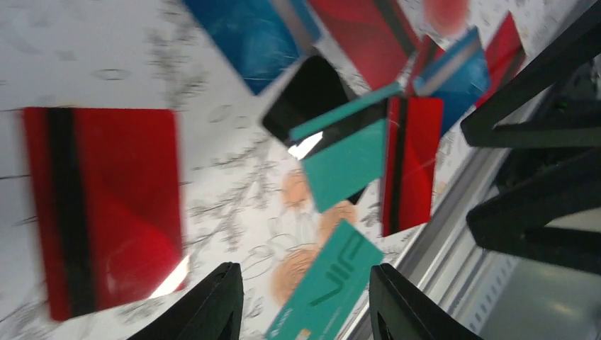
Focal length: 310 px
### Held up as a printed transparency and seen from its printed side, which side of the blue card at pixel (264, 31) would the red card at pixel (103, 150) be on, right or left?
left

### If someone wrongly assumed the red card at pixel (103, 150) and the teal card at pixel (312, 316) were equally far from the camera, would they underestimate or overestimate how big the red card at pixel (103, 150) is compared with the teal card at pixel (312, 316)?
overestimate

### Cutting the photo along a vertical line between the red card at pixel (103, 150) and the teal card at pixel (312, 316), which half, right or left, would the red card at pixel (103, 150) end up in?
left

### In image coordinates where y increases downward, which object has the smaller y value: the blue card at pixel (264, 31) or the red card at pixel (103, 150)?
the blue card

